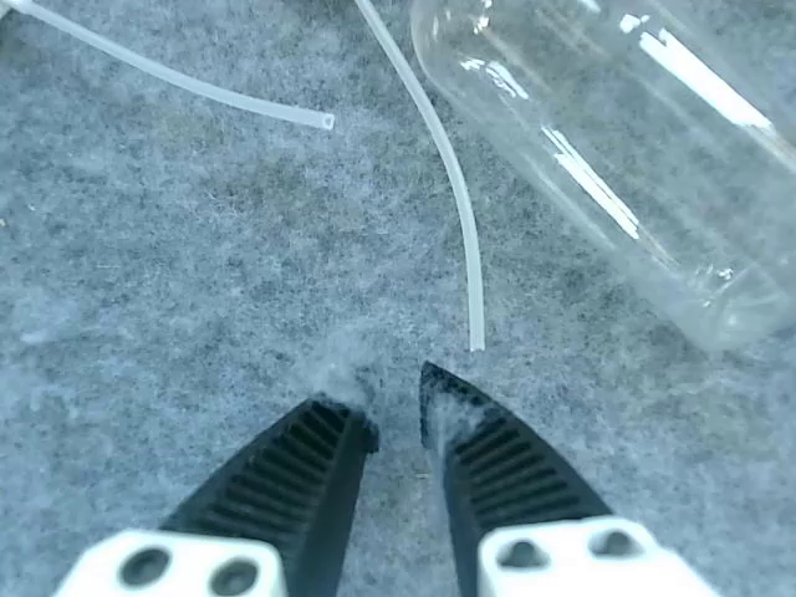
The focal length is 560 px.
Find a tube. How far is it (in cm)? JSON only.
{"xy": [388, 44], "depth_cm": 13.5}
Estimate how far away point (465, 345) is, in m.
0.13
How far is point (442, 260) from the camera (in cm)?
13.3
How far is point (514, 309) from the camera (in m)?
0.13
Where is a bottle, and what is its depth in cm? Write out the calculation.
Location: (617, 106)
Endpoints: (560, 205), (718, 45)
Size in the image = √((718 - 560)² + (205 - 45)²) = 225 px
True size ≈ 5.2 cm
Distance = focal length × true size / size in the image = 560 × 5.2 / 225 = 12.9 cm
